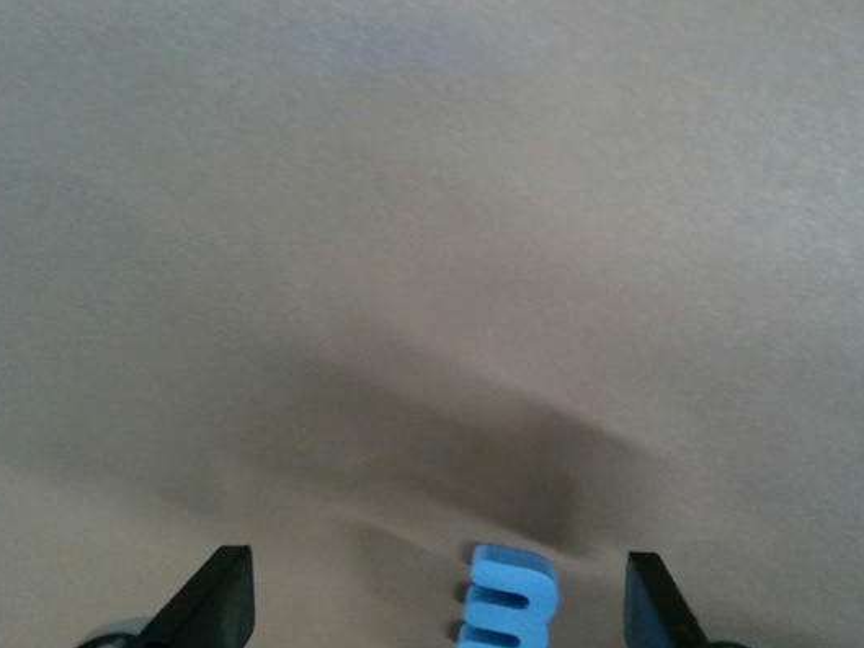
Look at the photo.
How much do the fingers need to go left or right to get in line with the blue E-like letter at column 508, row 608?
Maybe 18 millimetres right.
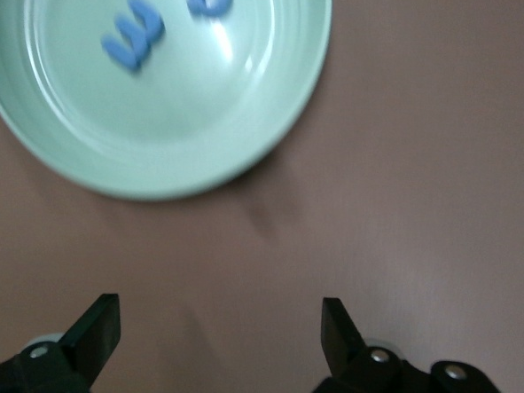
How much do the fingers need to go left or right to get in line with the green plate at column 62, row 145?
Maybe 96 millimetres left.
